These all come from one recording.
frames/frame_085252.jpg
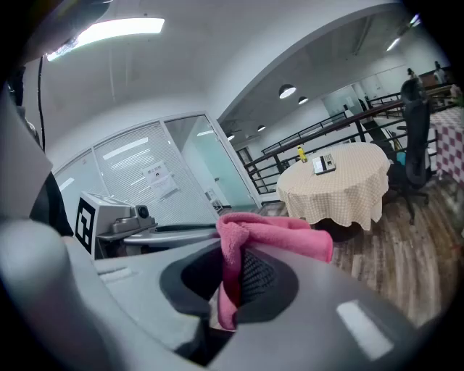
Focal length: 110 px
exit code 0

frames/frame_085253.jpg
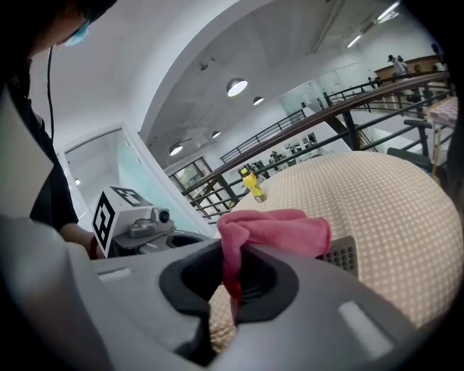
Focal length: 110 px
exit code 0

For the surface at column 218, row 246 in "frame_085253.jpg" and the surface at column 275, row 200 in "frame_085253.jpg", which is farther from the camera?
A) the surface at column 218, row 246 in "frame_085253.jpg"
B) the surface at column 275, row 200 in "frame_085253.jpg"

B

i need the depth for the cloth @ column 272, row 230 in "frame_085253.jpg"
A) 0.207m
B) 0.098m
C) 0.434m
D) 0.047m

B

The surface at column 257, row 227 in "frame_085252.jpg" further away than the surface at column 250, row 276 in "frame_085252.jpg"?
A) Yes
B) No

A

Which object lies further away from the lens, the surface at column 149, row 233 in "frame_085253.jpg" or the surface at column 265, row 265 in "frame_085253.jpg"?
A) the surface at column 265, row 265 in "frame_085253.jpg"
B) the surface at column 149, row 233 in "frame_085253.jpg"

B

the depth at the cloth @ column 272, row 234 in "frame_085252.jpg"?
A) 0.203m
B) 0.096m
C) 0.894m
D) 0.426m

B

